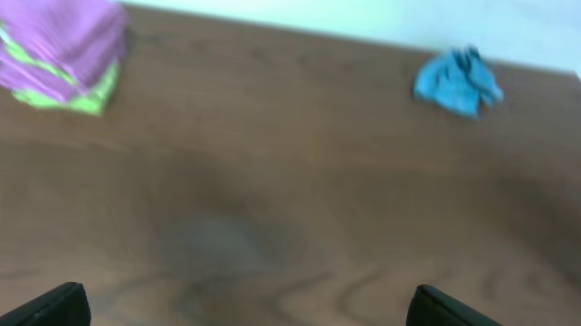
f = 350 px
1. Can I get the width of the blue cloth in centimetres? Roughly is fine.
13 centimetres.
